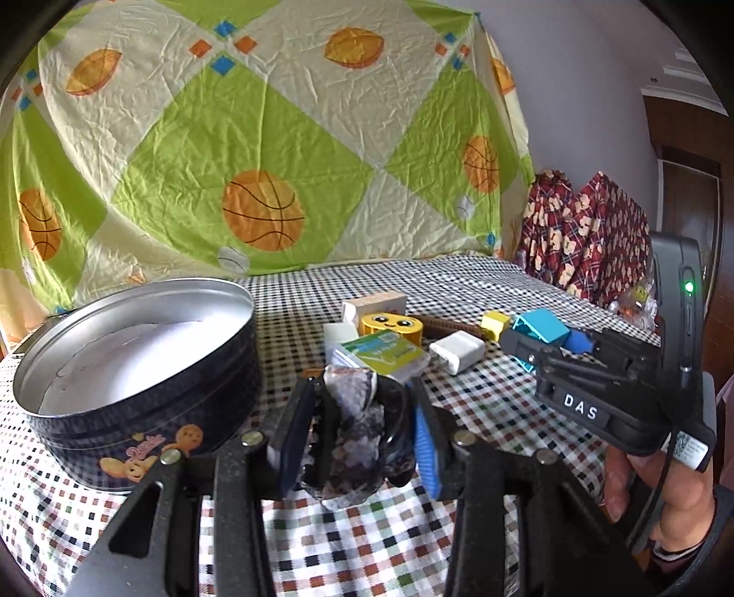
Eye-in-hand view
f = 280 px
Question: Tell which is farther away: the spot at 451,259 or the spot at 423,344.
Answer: The spot at 451,259, by depth.

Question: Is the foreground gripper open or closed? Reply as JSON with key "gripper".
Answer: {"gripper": "closed"}

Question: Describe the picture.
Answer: A foreground gripper holds a patterned item over a checked cloth, with a round metal tin on the left, assorted small objects in the middle, and a hand holding another black gripper on the right.

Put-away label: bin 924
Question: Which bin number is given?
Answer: Bin 924

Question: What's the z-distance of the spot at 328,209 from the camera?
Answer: 52.2 centimetres, roughly.

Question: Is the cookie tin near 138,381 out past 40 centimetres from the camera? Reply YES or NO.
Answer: NO

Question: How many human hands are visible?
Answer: Just one

